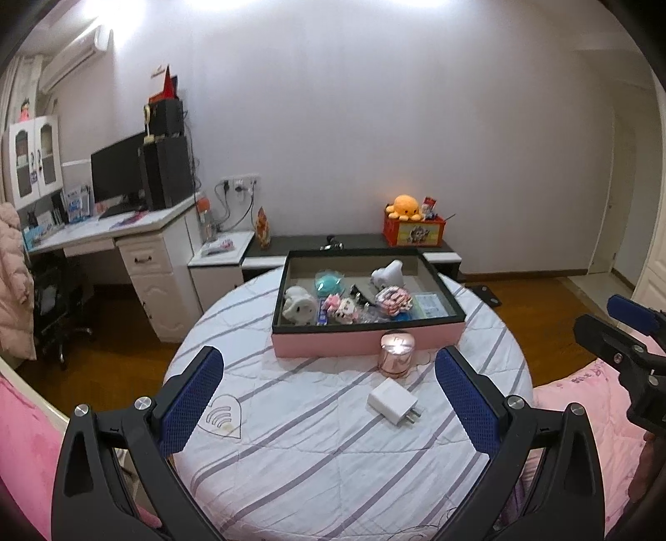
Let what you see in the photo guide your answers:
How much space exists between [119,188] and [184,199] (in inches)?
20.71

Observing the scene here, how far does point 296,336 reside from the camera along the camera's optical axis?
33.6cm

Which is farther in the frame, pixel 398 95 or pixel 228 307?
pixel 398 95

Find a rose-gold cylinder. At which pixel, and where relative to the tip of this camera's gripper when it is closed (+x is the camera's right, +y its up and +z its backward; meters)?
[396,353], offset (0.086, -0.063, -0.168)

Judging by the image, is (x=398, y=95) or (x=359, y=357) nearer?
(x=359, y=357)

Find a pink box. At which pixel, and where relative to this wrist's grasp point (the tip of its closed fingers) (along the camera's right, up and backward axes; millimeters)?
(366, 349), offset (56, -73, -221)

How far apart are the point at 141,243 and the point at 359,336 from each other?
3.682 ft

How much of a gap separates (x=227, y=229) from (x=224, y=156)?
46.0 centimetres

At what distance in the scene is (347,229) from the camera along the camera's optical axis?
5.174 feet

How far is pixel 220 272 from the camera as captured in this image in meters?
1.239

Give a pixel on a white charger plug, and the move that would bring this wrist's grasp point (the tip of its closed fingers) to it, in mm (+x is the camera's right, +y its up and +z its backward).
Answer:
[393, 402], offset (78, -115, -135)

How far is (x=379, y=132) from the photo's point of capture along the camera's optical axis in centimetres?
129.2

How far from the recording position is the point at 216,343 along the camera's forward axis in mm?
370

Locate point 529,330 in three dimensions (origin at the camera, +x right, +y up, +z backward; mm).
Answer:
(1350, -378, -1292)

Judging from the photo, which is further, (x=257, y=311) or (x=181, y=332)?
(x=181, y=332)

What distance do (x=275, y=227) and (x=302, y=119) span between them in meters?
0.667

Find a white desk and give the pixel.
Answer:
(104,232)

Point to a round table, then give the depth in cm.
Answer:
(291, 458), 22.0 cm

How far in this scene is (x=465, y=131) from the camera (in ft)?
4.173

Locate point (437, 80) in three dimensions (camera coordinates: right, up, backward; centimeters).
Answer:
(66.3, 116.0, -110.6)

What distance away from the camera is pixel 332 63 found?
1.064 meters

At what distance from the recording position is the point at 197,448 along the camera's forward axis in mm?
215

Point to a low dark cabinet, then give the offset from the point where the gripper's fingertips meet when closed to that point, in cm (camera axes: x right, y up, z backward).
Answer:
[354,241], offset (15.7, 22.6, -135.4)
